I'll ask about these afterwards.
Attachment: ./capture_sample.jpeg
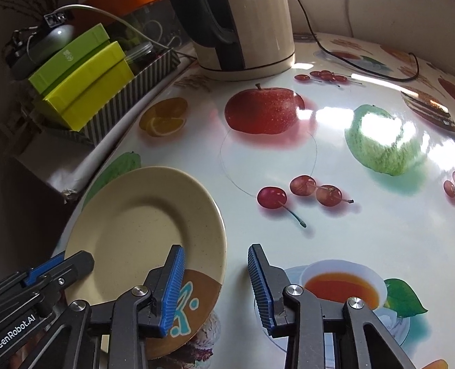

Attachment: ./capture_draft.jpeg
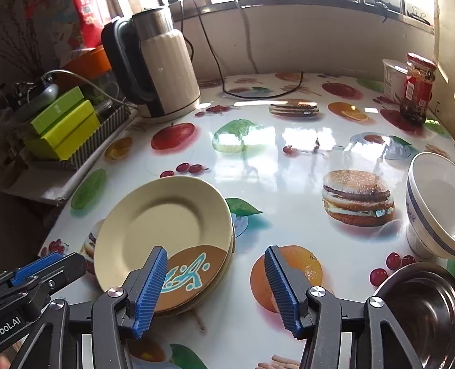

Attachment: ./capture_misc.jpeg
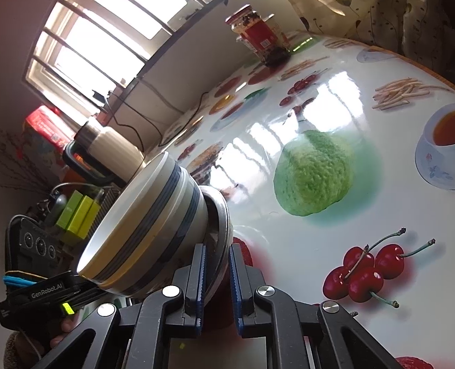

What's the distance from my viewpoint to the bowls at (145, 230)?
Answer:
3.9 inches
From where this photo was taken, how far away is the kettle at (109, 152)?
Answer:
20.6 inches
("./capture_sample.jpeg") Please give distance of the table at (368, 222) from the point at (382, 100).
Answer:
6.2 inches
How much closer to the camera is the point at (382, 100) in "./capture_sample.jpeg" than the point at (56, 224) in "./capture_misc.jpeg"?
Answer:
14.2 inches
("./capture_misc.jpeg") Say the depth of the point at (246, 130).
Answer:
10.9 inches
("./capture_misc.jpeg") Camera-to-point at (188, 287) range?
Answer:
3.2 inches
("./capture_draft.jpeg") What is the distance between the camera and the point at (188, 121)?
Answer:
15.2 inches
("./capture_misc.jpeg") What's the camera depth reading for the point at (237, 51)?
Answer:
21.8 inches
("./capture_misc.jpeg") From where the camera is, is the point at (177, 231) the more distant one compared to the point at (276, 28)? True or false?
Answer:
false
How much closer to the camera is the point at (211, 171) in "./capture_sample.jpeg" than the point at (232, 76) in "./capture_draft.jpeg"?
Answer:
14.4 inches
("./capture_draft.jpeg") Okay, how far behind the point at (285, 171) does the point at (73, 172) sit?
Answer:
4.6 inches
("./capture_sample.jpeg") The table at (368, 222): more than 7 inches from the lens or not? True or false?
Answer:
false
